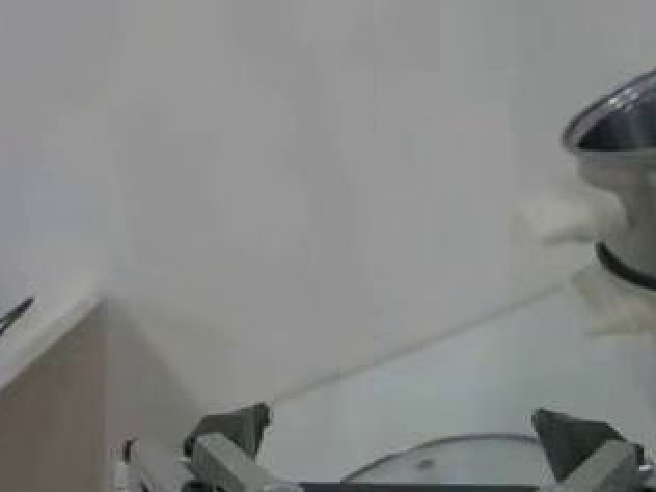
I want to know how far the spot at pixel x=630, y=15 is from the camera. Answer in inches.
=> Around 24.6 inches.
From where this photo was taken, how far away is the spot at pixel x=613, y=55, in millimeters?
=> Looks like 636 millimeters.
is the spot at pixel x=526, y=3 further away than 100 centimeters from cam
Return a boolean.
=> false
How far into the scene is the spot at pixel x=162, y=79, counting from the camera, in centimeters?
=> Roughly 70.4 centimeters from the viewpoint.
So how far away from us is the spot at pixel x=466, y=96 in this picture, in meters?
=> 0.667 meters from the camera.
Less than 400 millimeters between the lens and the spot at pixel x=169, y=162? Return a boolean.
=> false
